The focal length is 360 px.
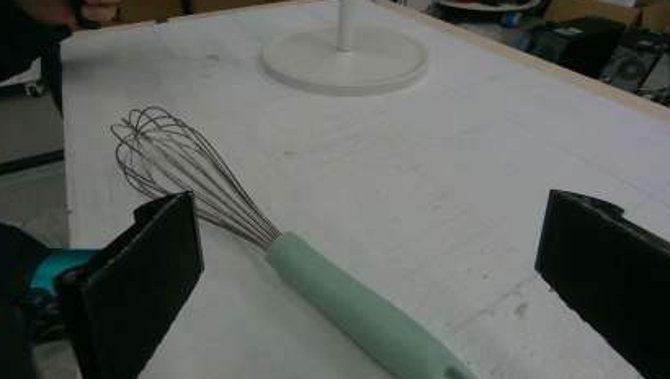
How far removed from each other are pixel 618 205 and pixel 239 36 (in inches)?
19.15

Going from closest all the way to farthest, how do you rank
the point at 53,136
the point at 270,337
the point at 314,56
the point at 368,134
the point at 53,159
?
the point at 270,337 → the point at 368,134 → the point at 314,56 → the point at 53,159 → the point at 53,136

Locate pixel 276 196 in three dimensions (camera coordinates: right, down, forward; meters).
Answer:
(-0.042, 0.005, 0.259)

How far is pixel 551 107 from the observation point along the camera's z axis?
36.8cm

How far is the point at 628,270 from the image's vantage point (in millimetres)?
65

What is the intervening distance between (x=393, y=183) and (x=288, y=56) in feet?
0.807

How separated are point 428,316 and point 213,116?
0.266 meters

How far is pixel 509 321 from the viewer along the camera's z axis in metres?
0.190

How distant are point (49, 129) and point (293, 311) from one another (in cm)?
171.3

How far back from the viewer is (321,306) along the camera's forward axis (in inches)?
7.12

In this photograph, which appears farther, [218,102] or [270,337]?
[218,102]

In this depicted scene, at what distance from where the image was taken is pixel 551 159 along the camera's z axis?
0.985 ft

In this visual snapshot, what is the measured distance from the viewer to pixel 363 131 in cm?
32.7

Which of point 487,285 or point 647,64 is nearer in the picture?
point 487,285

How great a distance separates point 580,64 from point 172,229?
1.864m

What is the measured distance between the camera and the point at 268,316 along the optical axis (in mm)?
189

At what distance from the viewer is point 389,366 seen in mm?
160

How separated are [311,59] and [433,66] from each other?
0.152 meters

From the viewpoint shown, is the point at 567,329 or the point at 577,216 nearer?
the point at 577,216

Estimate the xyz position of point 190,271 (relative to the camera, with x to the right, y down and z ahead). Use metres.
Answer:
(-0.034, 0.020, 0.083)

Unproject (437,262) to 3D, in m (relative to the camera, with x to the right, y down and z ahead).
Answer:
(0.062, 0.045, 0.218)

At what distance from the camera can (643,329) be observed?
63 millimetres

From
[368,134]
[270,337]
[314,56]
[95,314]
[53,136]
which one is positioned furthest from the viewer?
[53,136]
